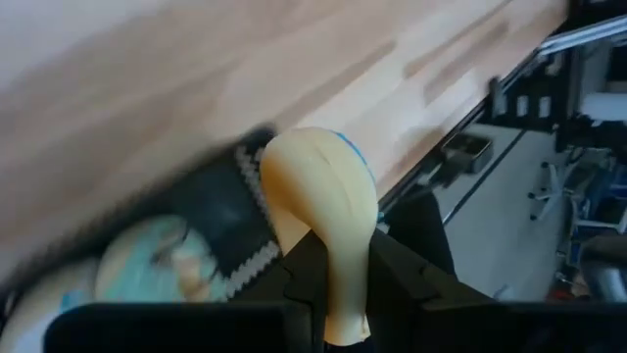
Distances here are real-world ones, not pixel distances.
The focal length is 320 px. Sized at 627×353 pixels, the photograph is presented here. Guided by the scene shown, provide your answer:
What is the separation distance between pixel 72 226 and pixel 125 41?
0.364 feet

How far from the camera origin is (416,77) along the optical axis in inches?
14.66

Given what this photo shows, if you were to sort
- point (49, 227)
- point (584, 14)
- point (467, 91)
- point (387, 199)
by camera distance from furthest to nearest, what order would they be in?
point (584, 14) > point (467, 91) > point (387, 199) > point (49, 227)

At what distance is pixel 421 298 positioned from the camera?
59 millimetres

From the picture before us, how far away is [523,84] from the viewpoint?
0.666 metres

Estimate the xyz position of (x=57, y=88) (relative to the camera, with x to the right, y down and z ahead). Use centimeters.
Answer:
(-13.5, -4.8, 16.4)

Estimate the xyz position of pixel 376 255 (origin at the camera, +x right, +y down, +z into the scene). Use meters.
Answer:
(0.016, 0.019, 0.081)

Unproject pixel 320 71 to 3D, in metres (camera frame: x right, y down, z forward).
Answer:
(0.005, -0.095, 0.276)

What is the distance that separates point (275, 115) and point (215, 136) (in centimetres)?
5.4

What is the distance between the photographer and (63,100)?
16.6 cm

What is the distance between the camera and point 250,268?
25.0cm

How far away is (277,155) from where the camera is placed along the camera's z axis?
101 mm

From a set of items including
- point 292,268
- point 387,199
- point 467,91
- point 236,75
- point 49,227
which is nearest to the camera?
point 292,268

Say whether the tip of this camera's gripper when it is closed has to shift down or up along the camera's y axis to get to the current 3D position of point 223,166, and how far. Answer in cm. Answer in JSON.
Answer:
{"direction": "up", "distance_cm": 2.9}

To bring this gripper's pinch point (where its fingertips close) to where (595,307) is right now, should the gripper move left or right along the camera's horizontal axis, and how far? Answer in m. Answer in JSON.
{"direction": "right", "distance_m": 0.021}

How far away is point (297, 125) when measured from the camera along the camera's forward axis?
273 millimetres

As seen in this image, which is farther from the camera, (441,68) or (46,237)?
(441,68)

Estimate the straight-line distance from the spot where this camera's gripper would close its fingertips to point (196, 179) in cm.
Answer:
14.6

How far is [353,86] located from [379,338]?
0.262 m

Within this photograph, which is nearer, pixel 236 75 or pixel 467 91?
pixel 236 75

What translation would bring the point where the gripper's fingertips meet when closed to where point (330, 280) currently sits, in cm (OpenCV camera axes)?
(-0.6, 0.9, -2.3)

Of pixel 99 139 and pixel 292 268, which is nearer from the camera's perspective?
pixel 292 268

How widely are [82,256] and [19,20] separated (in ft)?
0.413

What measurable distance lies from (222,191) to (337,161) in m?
0.156

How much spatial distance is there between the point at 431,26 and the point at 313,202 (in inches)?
14.25

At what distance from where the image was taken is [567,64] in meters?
0.600

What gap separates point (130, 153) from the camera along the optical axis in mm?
193
